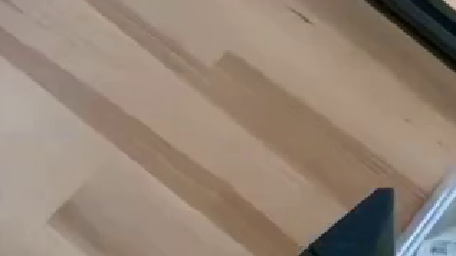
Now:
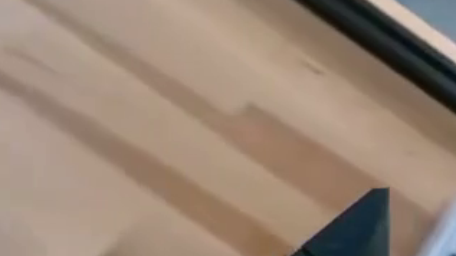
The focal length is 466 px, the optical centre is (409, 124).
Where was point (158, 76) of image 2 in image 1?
[129, 17]
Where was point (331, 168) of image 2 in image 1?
[314, 131]
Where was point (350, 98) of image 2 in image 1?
[341, 53]
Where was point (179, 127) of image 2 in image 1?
[147, 74]
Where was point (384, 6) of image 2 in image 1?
out of view
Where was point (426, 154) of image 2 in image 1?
[424, 121]
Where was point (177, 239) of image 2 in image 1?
[138, 197]
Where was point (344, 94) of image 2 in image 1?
[335, 47]
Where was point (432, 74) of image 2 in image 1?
[436, 29]
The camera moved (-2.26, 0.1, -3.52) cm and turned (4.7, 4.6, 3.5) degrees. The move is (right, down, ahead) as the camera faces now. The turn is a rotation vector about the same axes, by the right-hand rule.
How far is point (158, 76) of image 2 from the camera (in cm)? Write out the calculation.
Match in image 1: (129, 17)
Lens distortion: small
Without the rotation = (129, 17) rotated by (-4.7, -4.6, -3.5) degrees = (75, 71)
Shift in x = 75 - 158 = -83 px
Pixels from centre = 75 - 409 = -334 px
Depth = (focal length * move right - pixels from centre * move ahead) / shift = (466 * (-2.26) - (-334) * (-3.52)) / (-83) = (-1053.16 - 1175.68) / (-83) = -2228.84 / (-83) = 26.9 cm
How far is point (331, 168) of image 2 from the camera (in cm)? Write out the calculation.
Match in image 1: (314, 131)
Lens distortion: small
Without the rotation = (314, 131) rotated by (-4.7, -4.6, -3.5) degrees = (276, 177)
Shift in x = 276 - 331 = -55 px
Pixels from centre = 276 - 409 = -133 px
Depth = (focal length * move right - pixels from centre * move ahead) / shift = (466 * (-2.26) - (-133) * (-3.52)) / (-55) = (-1053.16 - 468.16) / (-55) = -1521.32 / (-55) = 27.7 cm
